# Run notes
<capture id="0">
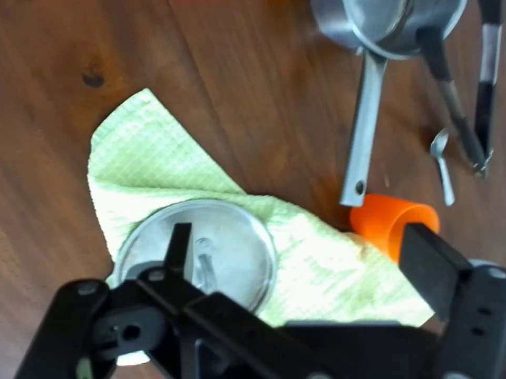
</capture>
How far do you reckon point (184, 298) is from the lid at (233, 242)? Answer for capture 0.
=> It comes to 346 mm.
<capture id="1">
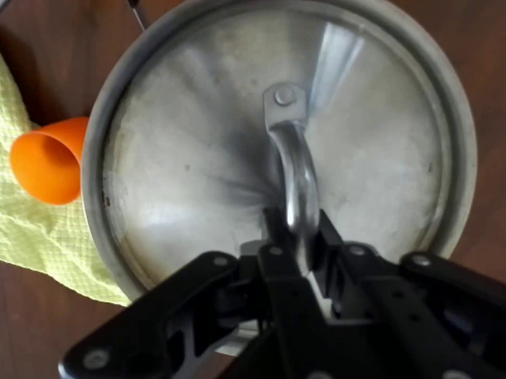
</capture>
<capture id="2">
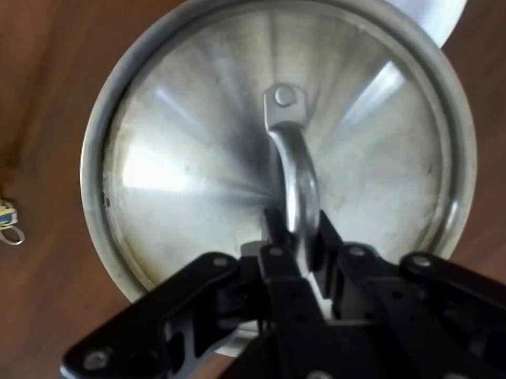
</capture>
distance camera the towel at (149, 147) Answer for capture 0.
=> 394 mm, roughly.
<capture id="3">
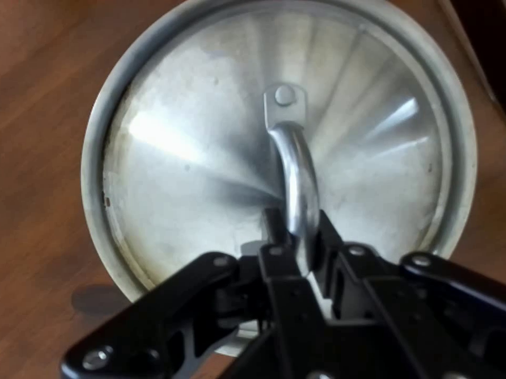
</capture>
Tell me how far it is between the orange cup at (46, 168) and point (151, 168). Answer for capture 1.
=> Around 259 mm.
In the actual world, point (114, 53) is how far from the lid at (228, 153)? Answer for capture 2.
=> About 146 mm, straight-line.
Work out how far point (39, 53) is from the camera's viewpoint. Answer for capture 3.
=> 224 mm.
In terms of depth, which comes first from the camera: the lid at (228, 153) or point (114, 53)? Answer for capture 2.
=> I'd say the lid at (228, 153).
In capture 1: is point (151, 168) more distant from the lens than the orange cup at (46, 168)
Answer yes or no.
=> No
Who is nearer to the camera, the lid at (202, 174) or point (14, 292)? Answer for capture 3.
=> The lid at (202, 174) is in front.
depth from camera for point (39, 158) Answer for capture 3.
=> 241 mm or so.
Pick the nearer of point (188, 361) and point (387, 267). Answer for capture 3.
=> The nearer one is point (188, 361).
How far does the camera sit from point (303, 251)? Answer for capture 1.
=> 159 mm.
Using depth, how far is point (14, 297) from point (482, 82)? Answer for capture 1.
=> About 681 mm, straight-line.
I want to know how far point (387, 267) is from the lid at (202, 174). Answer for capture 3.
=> Best guess: 95 mm.
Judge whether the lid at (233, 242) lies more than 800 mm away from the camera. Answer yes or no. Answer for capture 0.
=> No
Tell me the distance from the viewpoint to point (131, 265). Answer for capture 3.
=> Around 195 mm.
